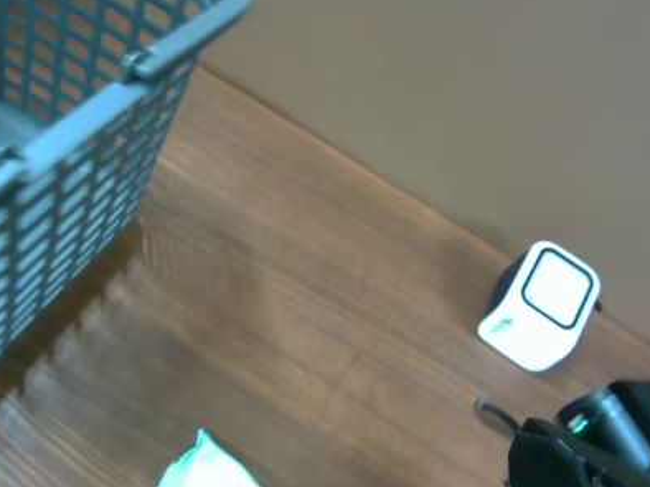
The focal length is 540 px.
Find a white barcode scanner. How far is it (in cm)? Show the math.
Position in the image: (548, 286)
Endpoints: (512, 360), (567, 251)
Span in pixels = sqrt((567 - 512)^2 + (360 - 251)^2) = 122 px
Real span: about 14.3 cm
Depth = focal length * real span / span in pixels = 540 * 14.3 / 122 = 63.3 cm
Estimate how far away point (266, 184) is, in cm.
66.8
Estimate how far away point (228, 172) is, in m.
0.66
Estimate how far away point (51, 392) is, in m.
0.45
